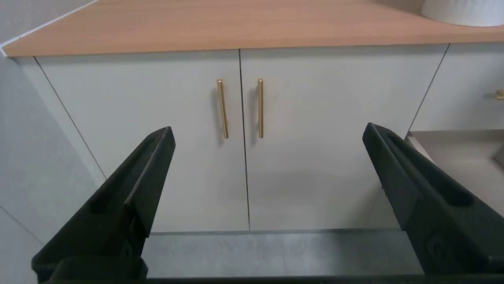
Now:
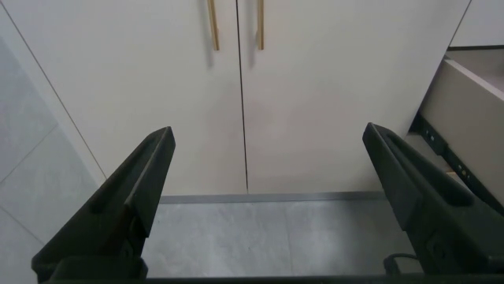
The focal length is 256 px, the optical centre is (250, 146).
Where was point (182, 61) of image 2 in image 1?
[198, 141]
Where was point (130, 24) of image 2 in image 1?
[158, 118]
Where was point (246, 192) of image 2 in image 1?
[248, 228]
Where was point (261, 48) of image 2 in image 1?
[261, 136]
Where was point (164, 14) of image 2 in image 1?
[185, 112]
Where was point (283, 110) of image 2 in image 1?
[279, 172]
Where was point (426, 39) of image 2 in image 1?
[392, 126]
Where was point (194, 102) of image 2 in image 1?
[206, 167]
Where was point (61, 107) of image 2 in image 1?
[97, 170]
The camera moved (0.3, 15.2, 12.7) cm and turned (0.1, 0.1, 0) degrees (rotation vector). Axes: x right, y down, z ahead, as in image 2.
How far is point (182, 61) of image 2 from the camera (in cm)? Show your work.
In image 1: (198, 141)
Lens distortion: small
Without the rotation = (198, 141) rotated by (-0.1, -0.1, 0) degrees = (198, 141)
Disparity in y = 141 - 61 = 80 px
Pixels from centre = 141 - 146 = -5 px
Depth = (focal length * move down - pixels from centre * move ahead) / disparity = (256 * 15.2 - (-5) * 12.7) / 80 = (3891.2 - (-63.5)) / 80 = 3954.7 / 80 = 49.4 cm
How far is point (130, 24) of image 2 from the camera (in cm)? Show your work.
In image 1: (158, 118)
Lens distortion: small
Without the rotation = (158, 118) rotated by (-0.1, -0.1, 0) degrees = (158, 118)
Disparity in y = 118 - 24 = 94 px
Pixels from centre = 118 - 146 = -28 px
Depth = (focal length * move down - pixels from centre * move ahead) / disparity = (256 * 15.2 - (-28) * 12.7) / 94 = (3891.2 - (-355.6)) / 94 = 4246.8 / 94 = 45.2 cm
